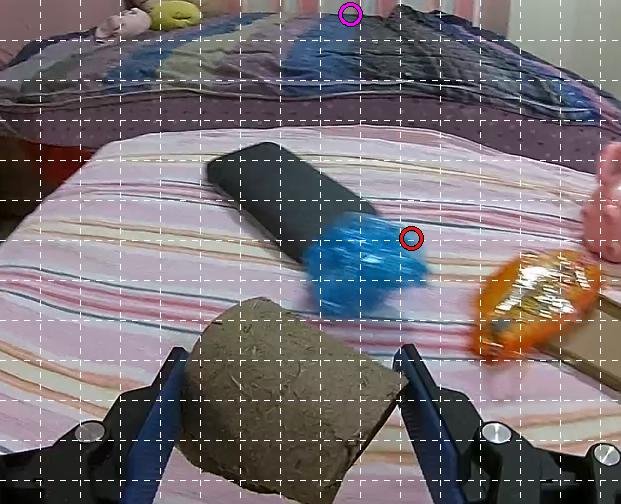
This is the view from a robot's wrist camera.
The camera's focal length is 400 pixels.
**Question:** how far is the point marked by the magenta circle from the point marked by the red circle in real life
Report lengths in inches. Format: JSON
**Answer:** {"answer_in": 93.8}

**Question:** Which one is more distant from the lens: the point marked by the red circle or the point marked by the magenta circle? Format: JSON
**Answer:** {"answer": "point marked by the magenta circle"}

